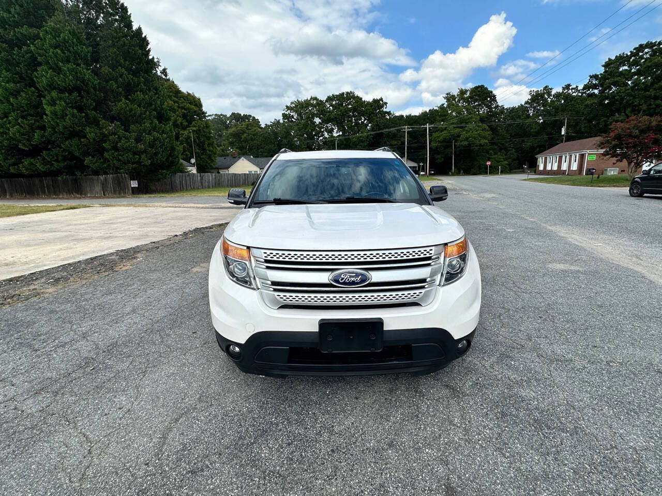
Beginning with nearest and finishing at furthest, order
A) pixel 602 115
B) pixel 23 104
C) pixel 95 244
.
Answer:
1. pixel 95 244
2. pixel 23 104
3. pixel 602 115

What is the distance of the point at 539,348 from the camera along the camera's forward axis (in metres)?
2.95

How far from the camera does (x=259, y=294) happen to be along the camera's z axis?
2.08 metres

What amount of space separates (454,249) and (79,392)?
2812mm

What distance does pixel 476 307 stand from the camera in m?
2.22

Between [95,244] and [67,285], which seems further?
[95,244]

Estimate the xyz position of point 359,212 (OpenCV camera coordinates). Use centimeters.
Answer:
(21, -27, 261)

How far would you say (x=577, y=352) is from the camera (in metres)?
2.86

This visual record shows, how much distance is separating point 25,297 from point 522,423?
5729mm

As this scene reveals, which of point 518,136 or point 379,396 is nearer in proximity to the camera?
point 379,396

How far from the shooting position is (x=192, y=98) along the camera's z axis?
46000 millimetres

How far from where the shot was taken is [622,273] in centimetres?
489

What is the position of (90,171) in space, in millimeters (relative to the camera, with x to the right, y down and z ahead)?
(-20208, -6446, 28859)

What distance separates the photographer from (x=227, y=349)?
7.14 ft

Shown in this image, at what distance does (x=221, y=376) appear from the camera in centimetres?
264

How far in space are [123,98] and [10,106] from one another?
7.39 meters

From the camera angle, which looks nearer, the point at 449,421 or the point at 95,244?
the point at 449,421

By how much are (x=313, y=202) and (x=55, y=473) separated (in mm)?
2385

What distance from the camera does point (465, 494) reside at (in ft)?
5.36

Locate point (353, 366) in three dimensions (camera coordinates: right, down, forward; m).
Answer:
(0.13, 0.69, 2.00)

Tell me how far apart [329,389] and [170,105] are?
47.3 m

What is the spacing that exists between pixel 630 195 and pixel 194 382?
2022 centimetres

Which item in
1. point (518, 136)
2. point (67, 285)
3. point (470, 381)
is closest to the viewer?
point (470, 381)
